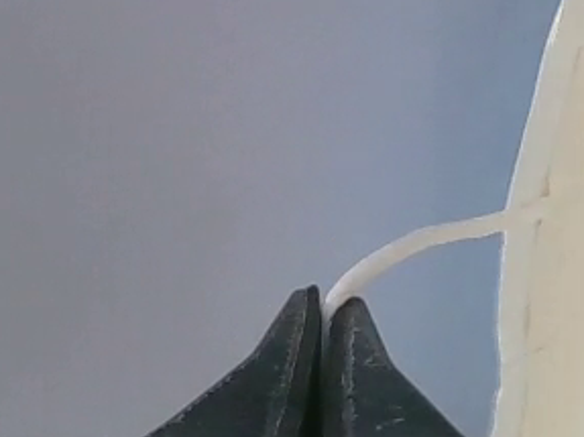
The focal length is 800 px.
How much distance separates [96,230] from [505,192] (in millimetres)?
130

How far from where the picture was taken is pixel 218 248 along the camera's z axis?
0.662 ft

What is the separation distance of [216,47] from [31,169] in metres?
0.05

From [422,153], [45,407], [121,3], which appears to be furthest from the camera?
[422,153]

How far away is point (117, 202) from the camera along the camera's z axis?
18.3cm

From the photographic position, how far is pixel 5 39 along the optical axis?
15.7 cm

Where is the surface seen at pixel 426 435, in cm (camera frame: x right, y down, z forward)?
(1.4, 2.2, 8.1)

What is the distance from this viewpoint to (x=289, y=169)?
20.3 cm

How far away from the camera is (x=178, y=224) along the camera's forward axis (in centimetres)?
19.3

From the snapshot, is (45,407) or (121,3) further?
(45,407)

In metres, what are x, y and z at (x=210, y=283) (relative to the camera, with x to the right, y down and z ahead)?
(-0.020, 0.016, 0.205)

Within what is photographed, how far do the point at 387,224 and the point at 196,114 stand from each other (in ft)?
0.23

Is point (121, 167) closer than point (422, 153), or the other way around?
point (121, 167)

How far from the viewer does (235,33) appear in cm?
18.0

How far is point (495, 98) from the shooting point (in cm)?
23.0

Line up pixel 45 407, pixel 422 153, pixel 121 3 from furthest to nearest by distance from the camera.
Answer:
pixel 422 153 → pixel 45 407 → pixel 121 3

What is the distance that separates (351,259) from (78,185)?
8.2 centimetres

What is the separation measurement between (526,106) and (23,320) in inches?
6.07

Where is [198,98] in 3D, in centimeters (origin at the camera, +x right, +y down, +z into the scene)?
(-2.1, -2.7, 18.2)

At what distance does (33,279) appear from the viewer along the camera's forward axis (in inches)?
7.08

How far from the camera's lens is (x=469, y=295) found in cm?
25.8

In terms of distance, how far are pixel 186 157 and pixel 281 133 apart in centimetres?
2.5
